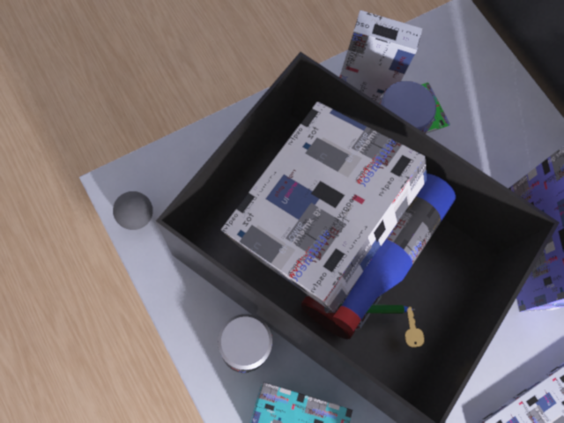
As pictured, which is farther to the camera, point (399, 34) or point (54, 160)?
point (54, 160)

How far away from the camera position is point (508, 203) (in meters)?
0.725

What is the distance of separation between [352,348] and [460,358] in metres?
0.160

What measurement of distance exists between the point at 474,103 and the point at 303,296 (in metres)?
0.443

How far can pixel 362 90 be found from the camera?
35.02 inches

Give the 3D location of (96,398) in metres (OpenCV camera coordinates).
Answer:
(-0.522, 0.526, 1.565)

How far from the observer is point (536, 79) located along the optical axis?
985 mm

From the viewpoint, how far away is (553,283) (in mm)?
738

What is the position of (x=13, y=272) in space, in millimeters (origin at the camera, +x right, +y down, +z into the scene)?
(-799, 182, 1657)

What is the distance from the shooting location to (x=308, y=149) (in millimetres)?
697

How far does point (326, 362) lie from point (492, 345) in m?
0.264

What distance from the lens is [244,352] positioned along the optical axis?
0.668 meters

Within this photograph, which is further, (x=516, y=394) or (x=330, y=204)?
(x=516, y=394)

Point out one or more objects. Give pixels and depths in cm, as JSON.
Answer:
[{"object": "key", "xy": [413, 332], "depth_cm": 75.2}, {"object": "box", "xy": [327, 204], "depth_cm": 66.2}]

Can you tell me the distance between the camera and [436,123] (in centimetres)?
92.2

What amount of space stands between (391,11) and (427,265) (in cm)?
147.3

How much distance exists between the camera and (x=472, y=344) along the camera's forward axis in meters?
0.683

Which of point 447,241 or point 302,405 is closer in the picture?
point 302,405
